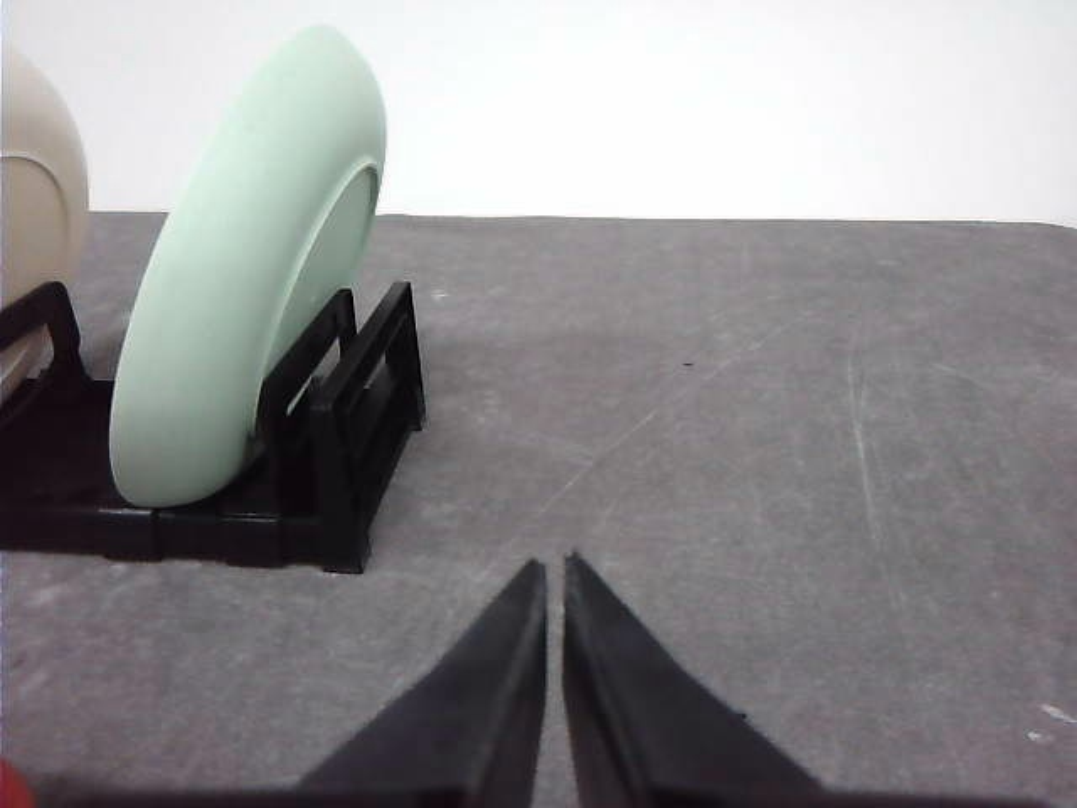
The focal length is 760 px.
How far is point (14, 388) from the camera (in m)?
0.366
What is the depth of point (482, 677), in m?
0.086
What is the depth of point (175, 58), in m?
0.652
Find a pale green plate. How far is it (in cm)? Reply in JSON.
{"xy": [263, 236], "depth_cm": 23.0}
